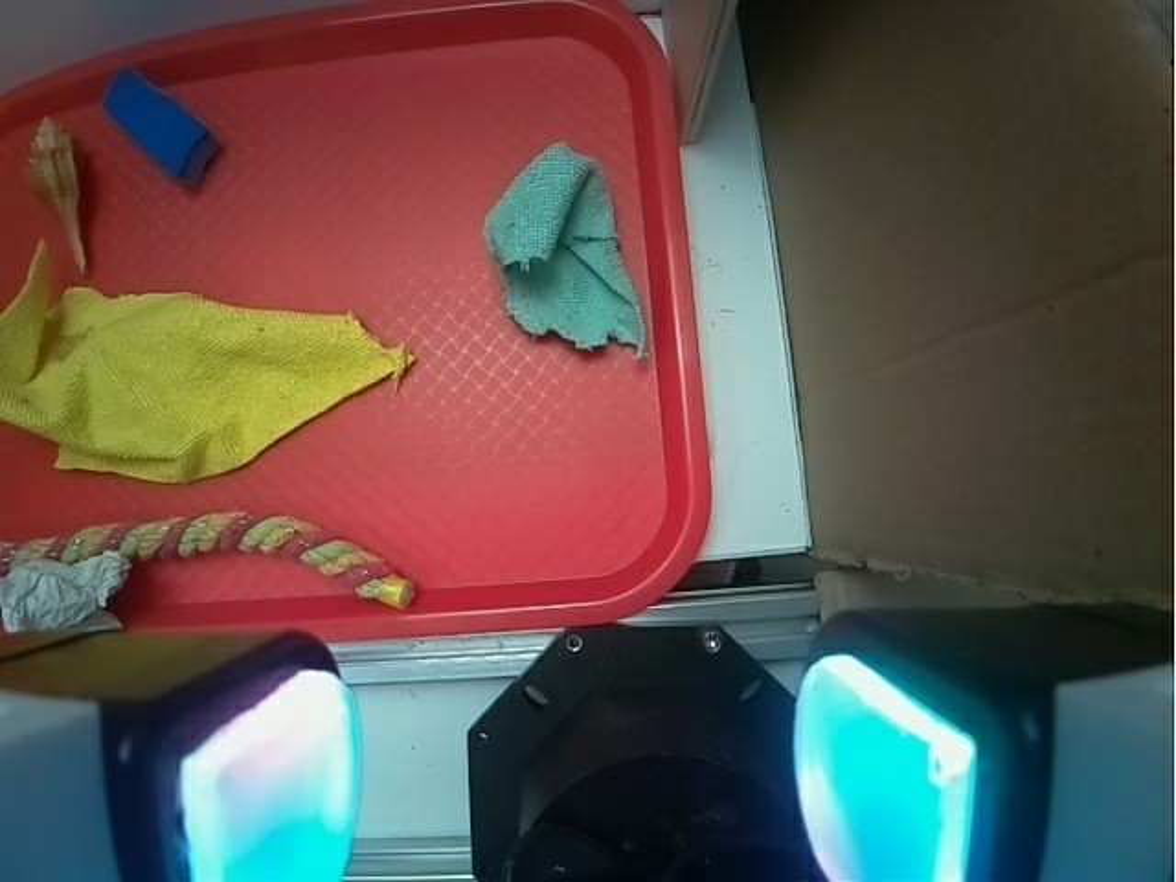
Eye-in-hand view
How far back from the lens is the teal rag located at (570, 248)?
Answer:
It's 0.274 m away.
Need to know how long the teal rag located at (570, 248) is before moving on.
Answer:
Around 0.084 m long.
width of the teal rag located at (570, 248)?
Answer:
0.055 m, roughly.
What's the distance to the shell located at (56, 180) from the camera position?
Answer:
It's about 0.271 m away.
